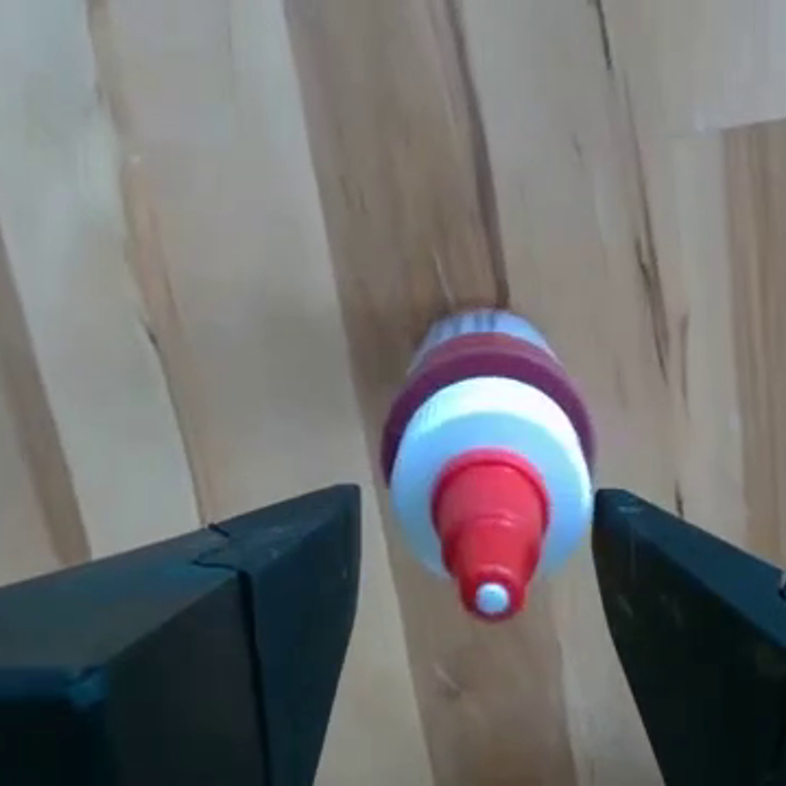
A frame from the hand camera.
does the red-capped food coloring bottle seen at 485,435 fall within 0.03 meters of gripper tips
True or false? true
